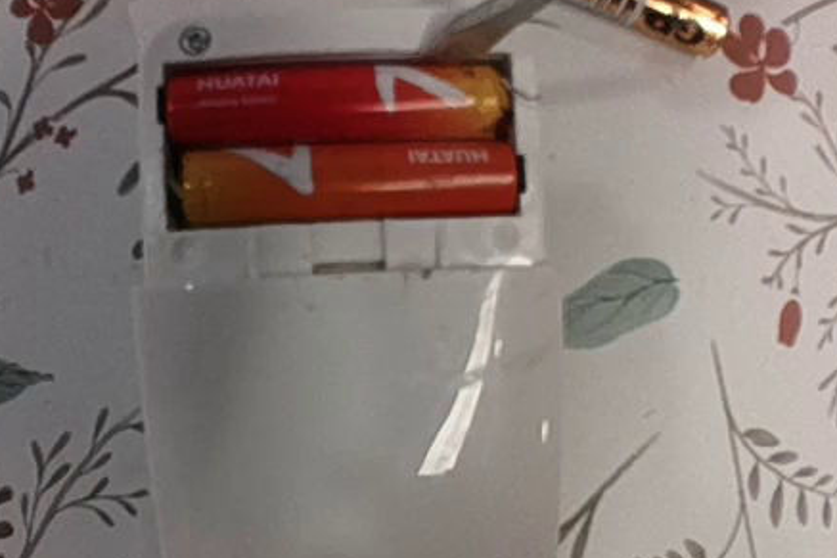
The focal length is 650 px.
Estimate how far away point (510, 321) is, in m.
0.080
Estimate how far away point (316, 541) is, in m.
0.080
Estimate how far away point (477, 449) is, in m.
0.081
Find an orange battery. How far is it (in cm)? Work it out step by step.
Pixel: (422, 179)
Opposite edges: (180, 189), (517, 175)
Size in pixels = sqrt((517 - 180)^2 + (189 - 175)^2) = 337 px
Physical size ≈ 4.2 cm
Distance = focal length * physical size / size in pixels = 650 * 4.2 / 337 = 8.1 cm
